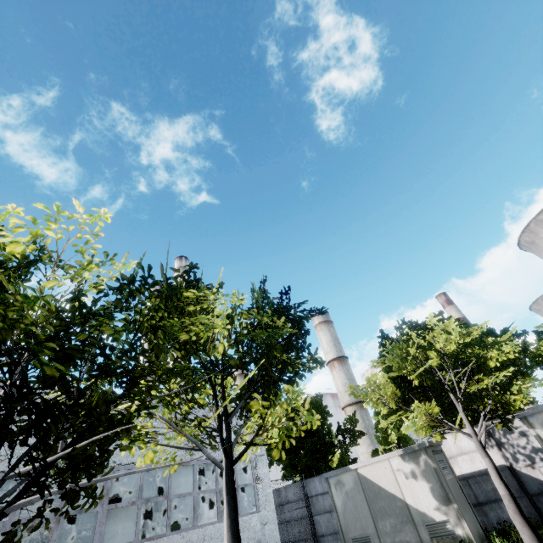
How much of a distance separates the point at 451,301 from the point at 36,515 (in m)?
87.9

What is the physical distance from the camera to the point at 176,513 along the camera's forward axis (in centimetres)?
1939

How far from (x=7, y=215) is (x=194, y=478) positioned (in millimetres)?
13673

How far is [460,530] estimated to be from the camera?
9.96 metres

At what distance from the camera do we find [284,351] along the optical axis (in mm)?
10500

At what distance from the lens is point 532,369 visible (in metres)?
9.72

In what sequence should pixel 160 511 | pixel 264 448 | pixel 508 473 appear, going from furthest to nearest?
pixel 160 511 > pixel 264 448 > pixel 508 473

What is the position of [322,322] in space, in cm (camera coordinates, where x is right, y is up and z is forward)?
(1425, -1425, 7538)

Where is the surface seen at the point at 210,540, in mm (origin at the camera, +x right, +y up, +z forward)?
(-2657, -11761, 11891)

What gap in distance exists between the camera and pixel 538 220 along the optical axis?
67875 mm

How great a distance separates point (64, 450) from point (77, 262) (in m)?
3.14

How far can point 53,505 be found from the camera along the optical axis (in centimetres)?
2462

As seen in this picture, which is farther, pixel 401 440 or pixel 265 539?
pixel 401 440

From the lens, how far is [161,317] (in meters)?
4.71

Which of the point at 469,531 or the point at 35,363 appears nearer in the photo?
the point at 35,363

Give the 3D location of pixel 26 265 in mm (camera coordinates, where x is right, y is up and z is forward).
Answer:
(-4050, 91, 4492)

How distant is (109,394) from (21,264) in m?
2.93

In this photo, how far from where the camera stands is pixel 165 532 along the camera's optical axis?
11781 mm

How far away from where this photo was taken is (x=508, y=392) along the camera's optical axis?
407 inches

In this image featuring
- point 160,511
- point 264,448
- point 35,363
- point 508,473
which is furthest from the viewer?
point 160,511

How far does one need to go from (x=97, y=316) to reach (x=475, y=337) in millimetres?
12545

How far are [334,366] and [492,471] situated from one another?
61.1 meters

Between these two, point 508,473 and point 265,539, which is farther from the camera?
point 265,539
